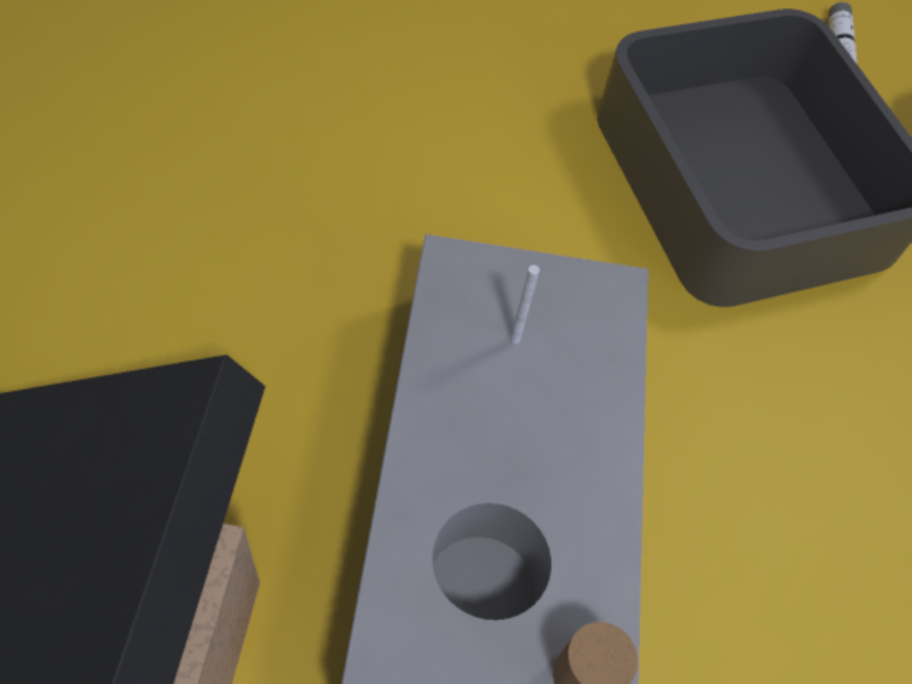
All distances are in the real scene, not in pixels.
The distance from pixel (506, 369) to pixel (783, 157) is 27 cm.
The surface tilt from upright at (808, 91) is 0°.
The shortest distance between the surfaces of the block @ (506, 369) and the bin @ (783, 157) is 5 cm.
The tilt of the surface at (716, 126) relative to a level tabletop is 0°.
